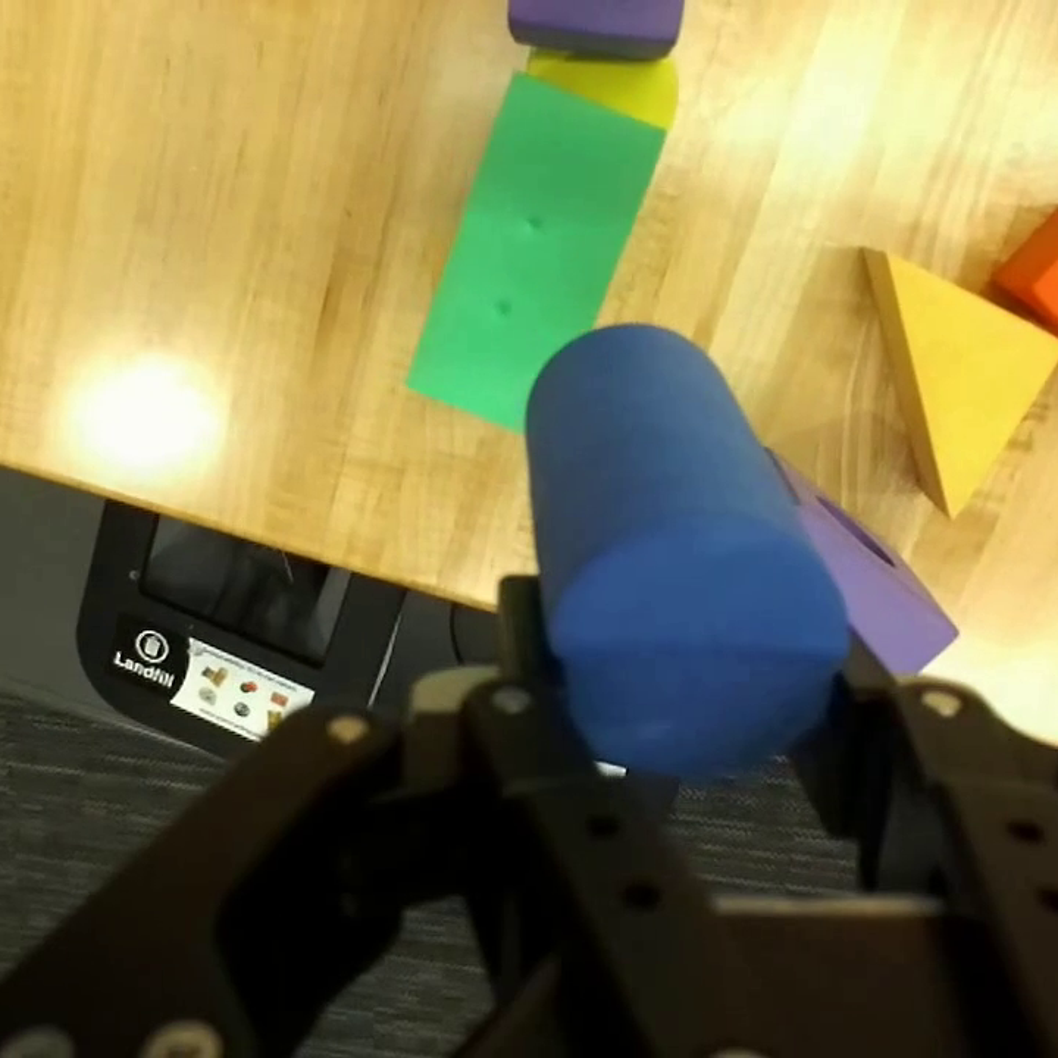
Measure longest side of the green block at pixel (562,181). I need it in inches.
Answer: 2.9 inches
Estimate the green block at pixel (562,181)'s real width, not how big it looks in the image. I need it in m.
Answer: 0.036 metres
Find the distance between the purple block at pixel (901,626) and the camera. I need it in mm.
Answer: 376 millimetres
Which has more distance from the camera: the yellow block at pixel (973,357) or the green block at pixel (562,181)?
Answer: the yellow block
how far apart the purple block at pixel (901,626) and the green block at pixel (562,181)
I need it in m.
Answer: 0.218 metres
